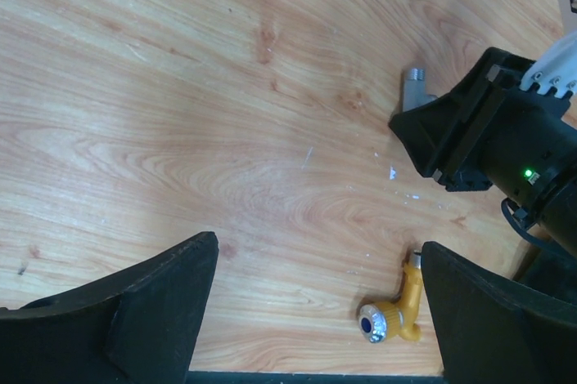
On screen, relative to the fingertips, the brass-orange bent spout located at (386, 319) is lower.
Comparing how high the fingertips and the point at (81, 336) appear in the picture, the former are higher.
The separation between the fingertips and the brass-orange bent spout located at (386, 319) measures 0.233 m.
